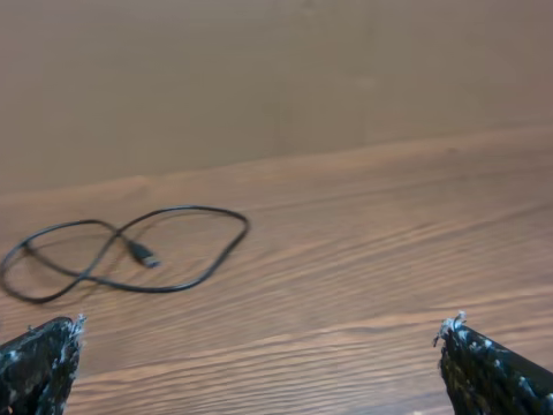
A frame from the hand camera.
Question: What's the camera depth reading for the surface at (x=83, y=243)?
Answer: around 0.437 metres

Question: Along the viewing direction, how far away is the surface at (x=149, y=283)?
Answer: around 0.370 metres

Question: Check: the surface at (x=453, y=34) nearer than 0.9 metres to camera? Return a boolean.
Answer: true

Question: For the log: distance between the surface at (x=83, y=243) and the surface at (x=453, y=34)?
Answer: around 0.627 metres

Question: Could you tell me how far apart the surface at (x=401, y=52) and the surface at (x=149, y=283) really are?
Answer: around 0.512 metres

